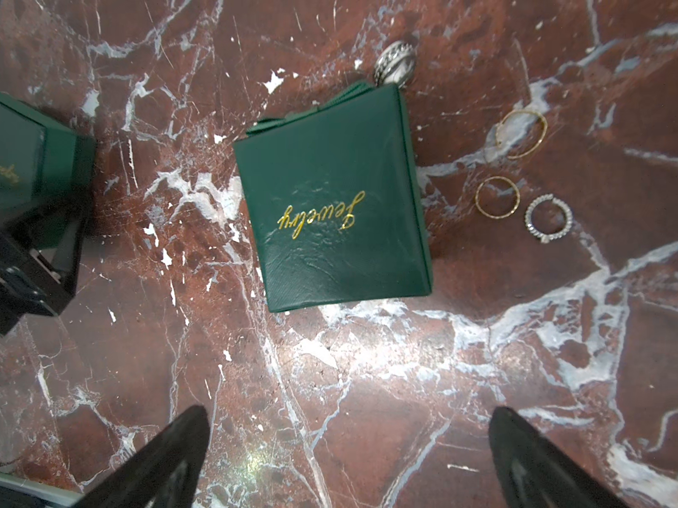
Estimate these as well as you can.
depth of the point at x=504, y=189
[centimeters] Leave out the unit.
14.1

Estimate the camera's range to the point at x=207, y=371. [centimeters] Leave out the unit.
22.3

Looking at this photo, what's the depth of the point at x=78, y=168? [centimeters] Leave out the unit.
22.0

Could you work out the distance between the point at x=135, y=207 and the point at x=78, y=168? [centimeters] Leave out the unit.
4.9

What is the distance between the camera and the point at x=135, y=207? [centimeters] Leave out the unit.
22.3

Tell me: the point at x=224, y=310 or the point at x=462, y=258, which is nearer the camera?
point at x=462, y=258

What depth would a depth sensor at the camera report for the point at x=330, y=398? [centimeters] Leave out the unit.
19.1

